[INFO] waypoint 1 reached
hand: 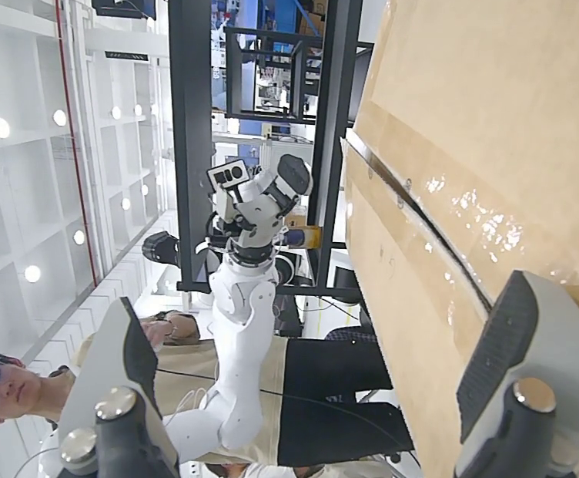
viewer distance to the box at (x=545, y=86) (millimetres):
98
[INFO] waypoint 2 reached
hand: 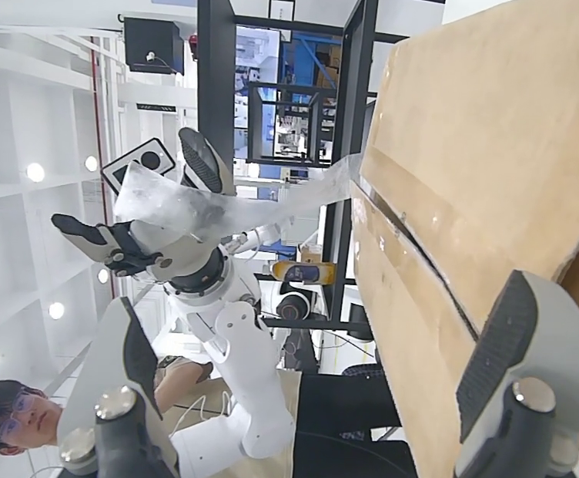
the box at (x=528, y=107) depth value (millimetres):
109
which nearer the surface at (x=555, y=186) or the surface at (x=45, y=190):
surface at (x=555, y=186)
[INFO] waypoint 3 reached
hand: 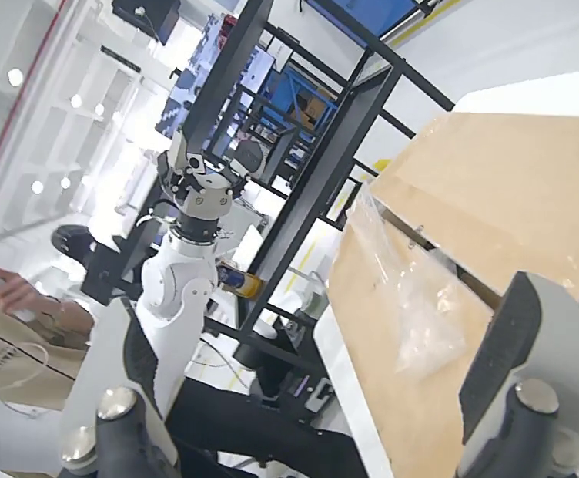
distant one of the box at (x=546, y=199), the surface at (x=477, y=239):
surface at (x=477, y=239)
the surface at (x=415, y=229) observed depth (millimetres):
306
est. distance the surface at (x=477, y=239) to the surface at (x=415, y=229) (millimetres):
78
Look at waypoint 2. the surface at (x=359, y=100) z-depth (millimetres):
819
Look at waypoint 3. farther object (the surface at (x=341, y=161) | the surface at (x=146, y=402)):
surface at (x=341, y=161)
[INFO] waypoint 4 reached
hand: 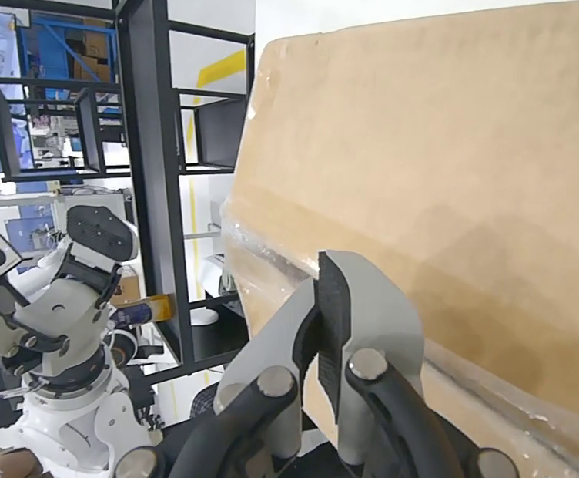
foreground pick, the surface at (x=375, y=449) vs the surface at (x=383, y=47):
surface at (x=375, y=449)
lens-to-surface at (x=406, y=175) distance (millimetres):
153
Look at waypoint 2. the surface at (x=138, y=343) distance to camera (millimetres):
97
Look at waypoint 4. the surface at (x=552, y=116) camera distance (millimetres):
103
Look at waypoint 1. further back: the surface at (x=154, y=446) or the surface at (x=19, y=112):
surface at (x=19, y=112)
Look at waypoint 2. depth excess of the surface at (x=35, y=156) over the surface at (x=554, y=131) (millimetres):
4486
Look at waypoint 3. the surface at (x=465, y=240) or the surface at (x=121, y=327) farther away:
surface at (x=465, y=240)
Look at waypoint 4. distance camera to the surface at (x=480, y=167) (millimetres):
124
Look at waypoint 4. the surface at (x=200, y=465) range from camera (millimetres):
62
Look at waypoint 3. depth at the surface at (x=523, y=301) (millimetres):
78
